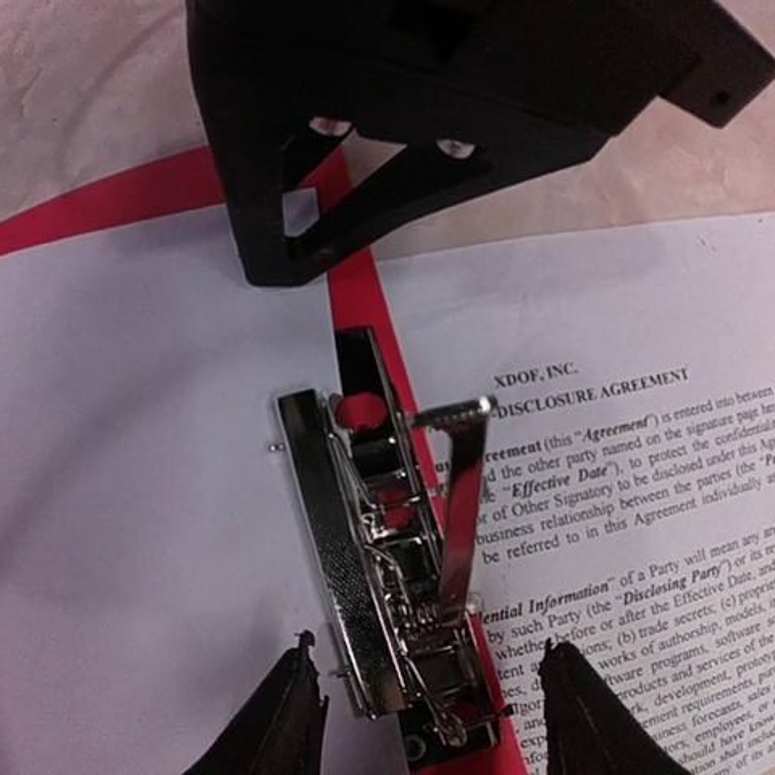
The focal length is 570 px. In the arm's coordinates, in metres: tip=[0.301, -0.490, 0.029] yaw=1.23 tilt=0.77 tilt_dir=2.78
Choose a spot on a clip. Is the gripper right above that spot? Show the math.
Clip: at (394, 572)
Where the gripper would land: (428, 660)
Gap right in the image ≈ -0.006 m
Gap up in the image ≈ 0.018 m
Image right, in the arm's axes = (cos(yaw), sin(yaw)) = (cos(1.23), sin(1.23)) = (0.334, 0.942)
Image up, in the arm's axes = (-sin(yaw), cos(yaw)) = (-0.942, 0.334)
Move = gap right × image right + gap up × image up = -0.006 × (0.334, 0.942) + 0.018 × (-0.942, 0.334) = (-0.019, 0.000) m
Target = tip + move = (0.301, -0.490) + (-0.019, 0.000) = (0.282, -0.490) m
Distance to move = √((-0.019)² + 0.000²) = 0.019 m
Lined up (within 0.02 m)? 0.019 < 0.02, so yes
